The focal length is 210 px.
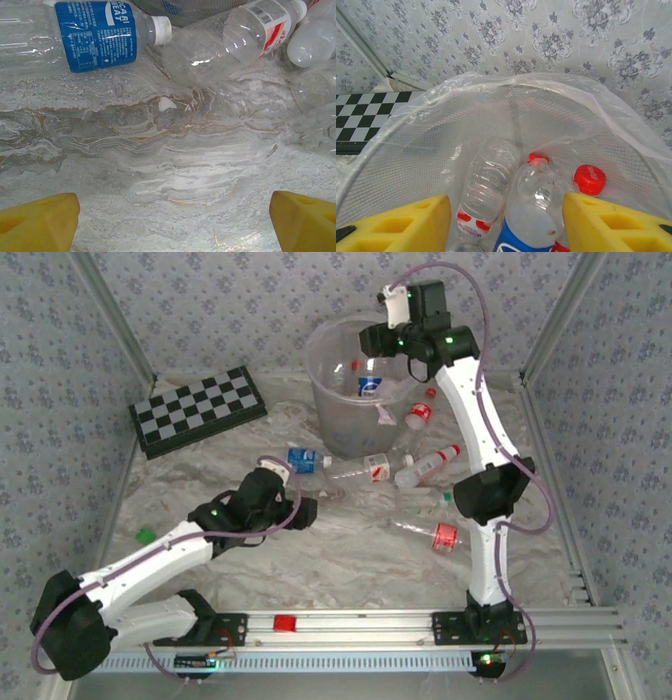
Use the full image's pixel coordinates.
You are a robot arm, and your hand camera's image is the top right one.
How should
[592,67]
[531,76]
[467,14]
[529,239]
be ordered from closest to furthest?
1. [529,239]
2. [531,76]
3. [592,67]
4. [467,14]

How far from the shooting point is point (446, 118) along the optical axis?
0.230 m

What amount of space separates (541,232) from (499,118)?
0.125 metres

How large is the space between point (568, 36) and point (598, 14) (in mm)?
47

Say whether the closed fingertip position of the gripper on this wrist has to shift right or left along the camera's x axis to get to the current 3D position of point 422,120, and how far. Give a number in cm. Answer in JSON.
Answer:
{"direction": "left", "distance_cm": 8.7}

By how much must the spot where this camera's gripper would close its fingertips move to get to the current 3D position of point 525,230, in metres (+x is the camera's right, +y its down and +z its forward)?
(0.017, 0.055, 0.084)

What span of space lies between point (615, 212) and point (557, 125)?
0.140 metres

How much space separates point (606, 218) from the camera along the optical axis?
0.232 ft

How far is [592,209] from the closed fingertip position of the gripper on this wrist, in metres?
0.037

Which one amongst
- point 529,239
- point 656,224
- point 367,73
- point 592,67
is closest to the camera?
point 656,224

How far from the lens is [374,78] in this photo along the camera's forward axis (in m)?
0.714

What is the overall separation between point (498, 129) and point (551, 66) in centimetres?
16.4

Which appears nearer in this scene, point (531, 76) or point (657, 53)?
point (531, 76)

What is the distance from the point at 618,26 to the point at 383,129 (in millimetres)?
284

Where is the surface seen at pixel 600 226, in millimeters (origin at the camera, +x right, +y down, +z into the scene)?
(29, 31, 63)

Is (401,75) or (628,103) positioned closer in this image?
(628,103)

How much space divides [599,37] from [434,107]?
0.224 metres

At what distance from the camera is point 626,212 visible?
0.231 feet

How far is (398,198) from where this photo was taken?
0.223 m

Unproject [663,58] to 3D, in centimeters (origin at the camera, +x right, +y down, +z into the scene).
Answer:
(19.1, -8.2, 24.5)

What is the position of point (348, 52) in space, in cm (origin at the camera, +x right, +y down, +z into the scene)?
(-47.6, -22.6, 61.9)

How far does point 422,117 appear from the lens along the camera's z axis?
21.1 centimetres

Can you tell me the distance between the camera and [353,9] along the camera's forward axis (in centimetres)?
53.0

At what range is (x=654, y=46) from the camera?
0.240 m

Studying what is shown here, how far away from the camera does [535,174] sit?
0.692 ft

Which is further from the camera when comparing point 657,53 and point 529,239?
point 657,53

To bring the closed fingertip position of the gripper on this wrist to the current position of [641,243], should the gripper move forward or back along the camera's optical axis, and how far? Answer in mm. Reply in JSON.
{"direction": "back", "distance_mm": 35}
